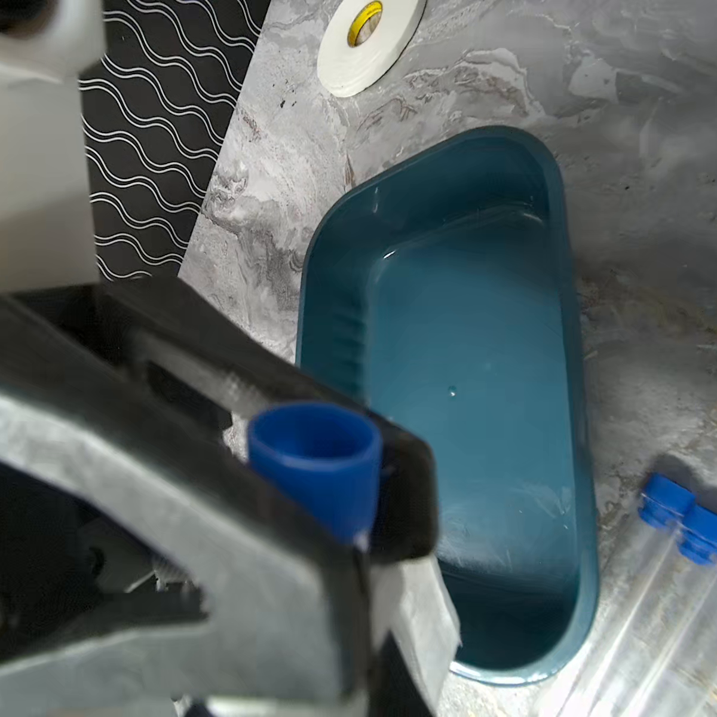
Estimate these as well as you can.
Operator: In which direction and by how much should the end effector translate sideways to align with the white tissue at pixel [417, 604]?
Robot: Right by 17 mm
